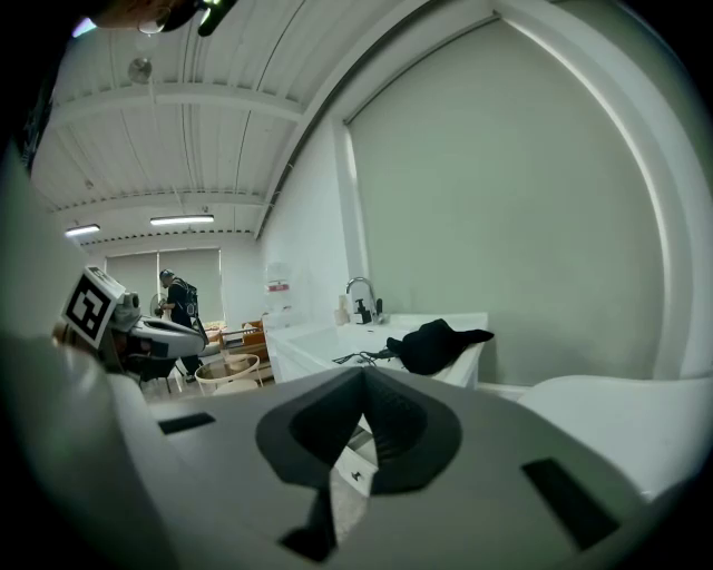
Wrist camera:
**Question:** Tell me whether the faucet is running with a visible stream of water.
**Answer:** No, no stream is visible.

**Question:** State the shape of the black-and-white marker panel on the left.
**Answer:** The marker panel is square.

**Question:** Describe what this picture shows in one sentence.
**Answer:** A fisheye view past dark gripper jaws shows a white room with a sink and faucet, a crumpled black item on the sink's edge, and a person standing in the background near another device with a black-and-white marker.

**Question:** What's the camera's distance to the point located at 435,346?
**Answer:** Approx. 0.39 meters.

